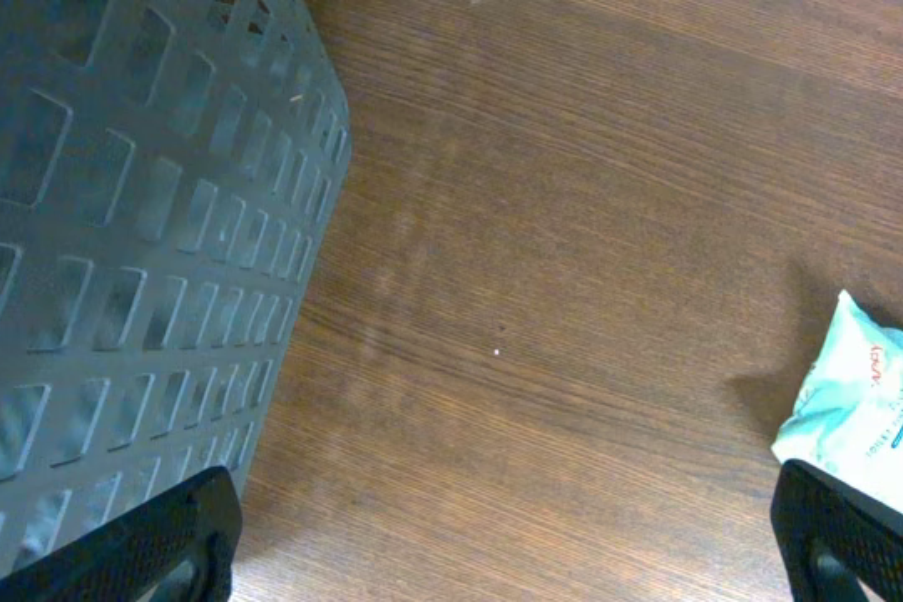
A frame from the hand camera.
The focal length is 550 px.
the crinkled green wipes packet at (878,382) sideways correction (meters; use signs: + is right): +0.21
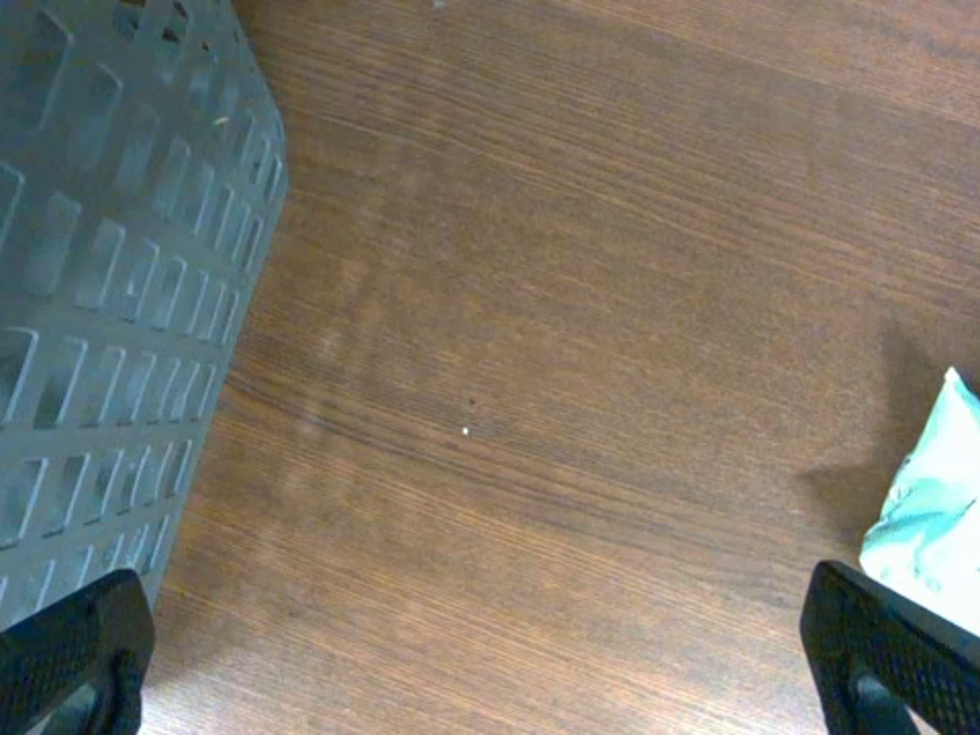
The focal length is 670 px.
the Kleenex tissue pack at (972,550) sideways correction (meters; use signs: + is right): +0.22
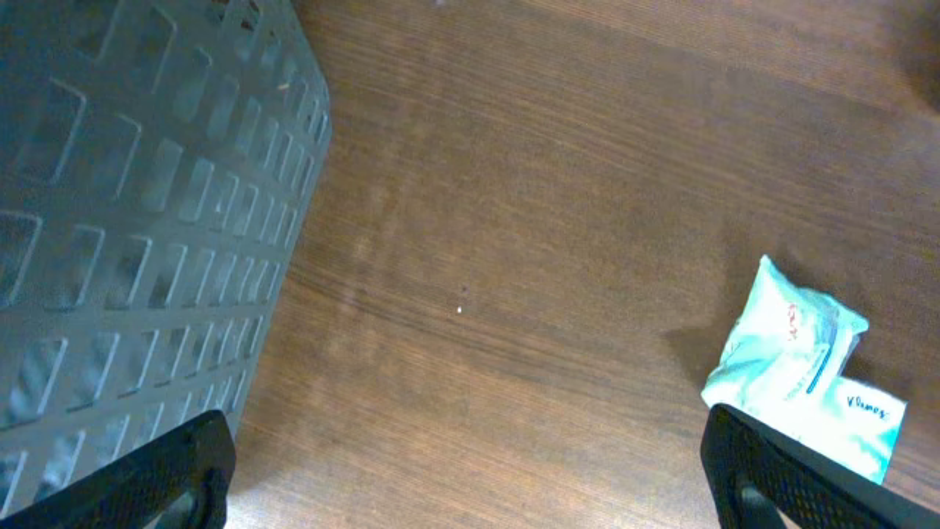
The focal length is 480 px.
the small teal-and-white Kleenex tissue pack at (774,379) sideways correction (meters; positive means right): +0.19
